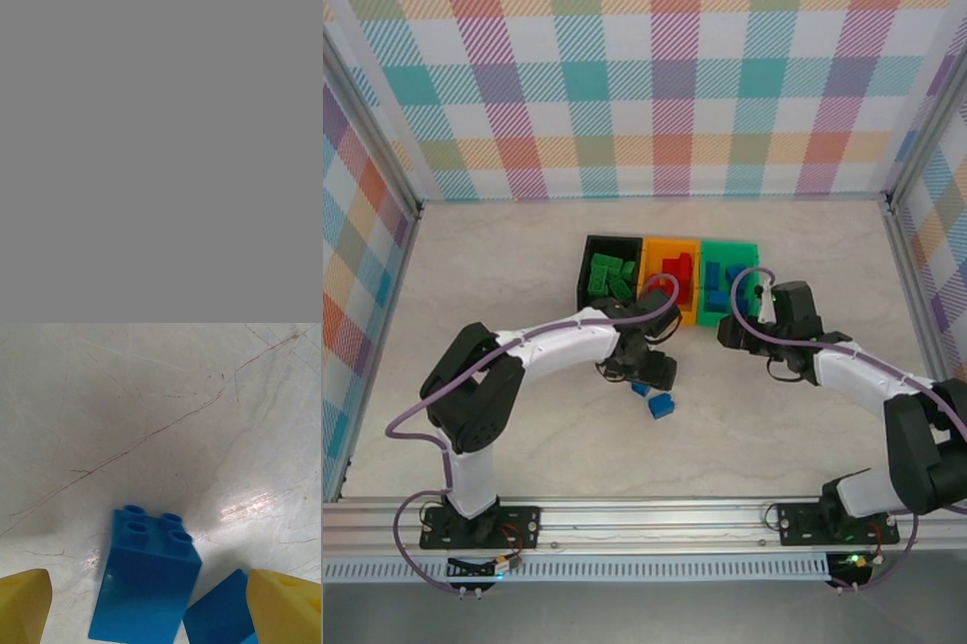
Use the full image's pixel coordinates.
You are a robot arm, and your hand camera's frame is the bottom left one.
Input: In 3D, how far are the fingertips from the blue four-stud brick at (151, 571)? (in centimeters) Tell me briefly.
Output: Looks like 0.7 cm.
